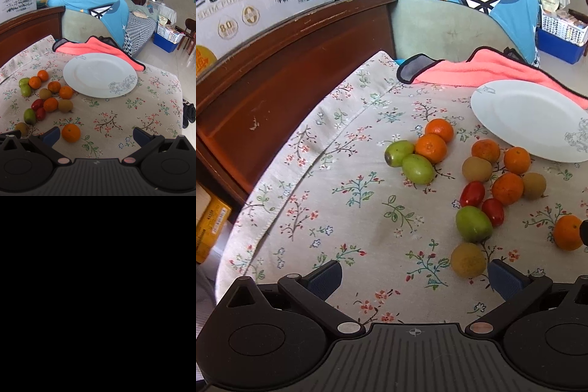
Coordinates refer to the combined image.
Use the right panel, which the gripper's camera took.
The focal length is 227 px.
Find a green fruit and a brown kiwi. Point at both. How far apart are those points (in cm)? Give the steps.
Green fruit: pixel (474, 223), depth ≈ 18.4 cm
Brown kiwi: pixel (468, 260), depth ≈ 16.9 cm
Offset in the image plane ≈ 2.8 cm
Depth offset = 18.4 − 16.9 = 1.5 cm
Distance = √(offset in the image plane² + depth offset²) = √(2.8² + 1.5²) = 3.2 cm
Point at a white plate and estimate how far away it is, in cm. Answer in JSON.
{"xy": [534, 119], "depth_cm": 28.0}
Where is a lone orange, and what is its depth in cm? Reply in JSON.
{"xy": [568, 232], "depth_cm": 16.8}
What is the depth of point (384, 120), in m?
0.303
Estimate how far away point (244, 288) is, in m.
0.072
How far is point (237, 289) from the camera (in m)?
0.069
